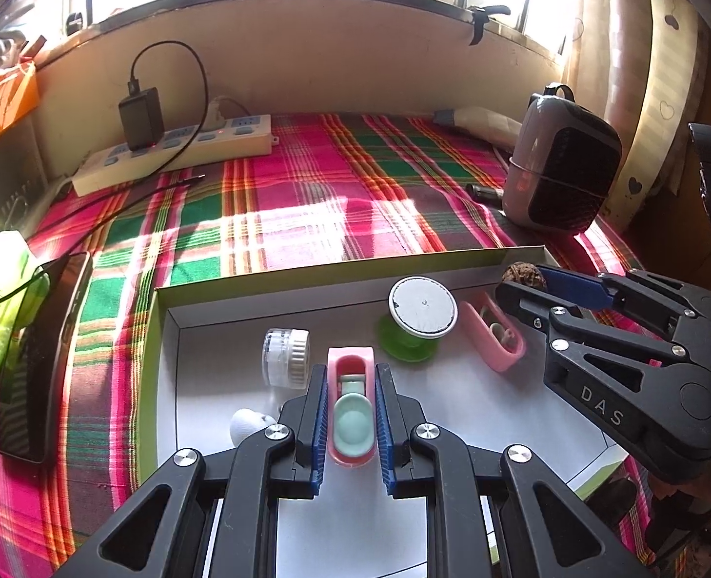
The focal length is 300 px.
[request] ok so point (x=309, y=388) and point (x=330, y=136), which one is further away from the camera in this shot
Tell me briefly.
[reply] Looking at point (x=309, y=388) and point (x=330, y=136), the one further back is point (x=330, y=136).
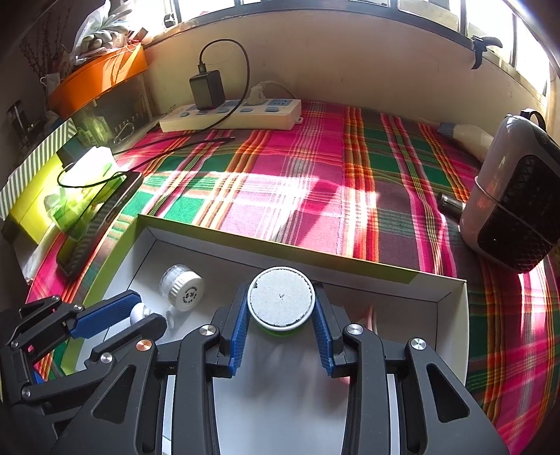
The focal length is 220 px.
[request] ok so point (x=362, y=335) and point (x=427, y=196), which one is further away from the camera in this shot
Tell me briefly.
[reply] Looking at point (x=362, y=335) and point (x=427, y=196), the one further back is point (x=427, y=196).
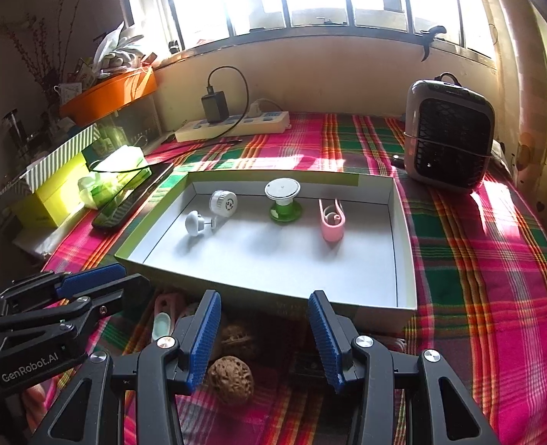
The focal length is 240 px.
[request] ok so point (x=440, y=283) and point (x=174, y=127), which one is further away from the camera in this shot
Tell me briefly.
[reply] Looking at point (x=440, y=283) and point (x=174, y=127), the one further back is point (x=174, y=127).
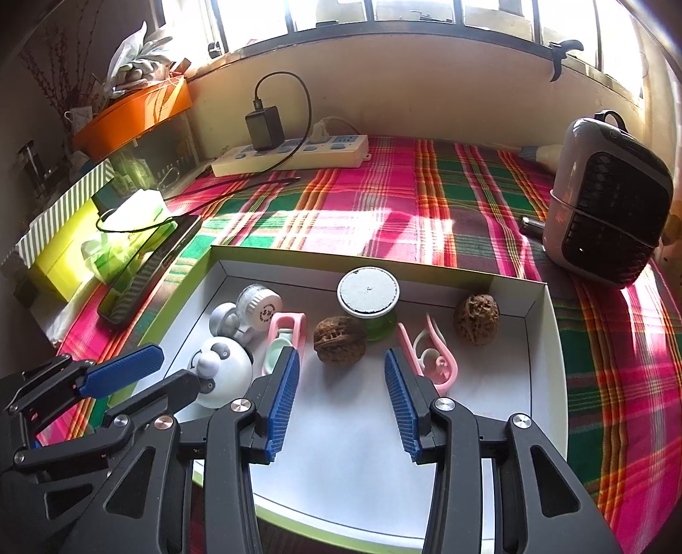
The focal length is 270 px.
[request] ok so point (x=279, y=224) and point (x=483, y=424), which one is further away from the camera in this shot
Tell me briefly.
[reply] Looking at point (x=279, y=224) and point (x=483, y=424), the one further back is point (x=279, y=224).
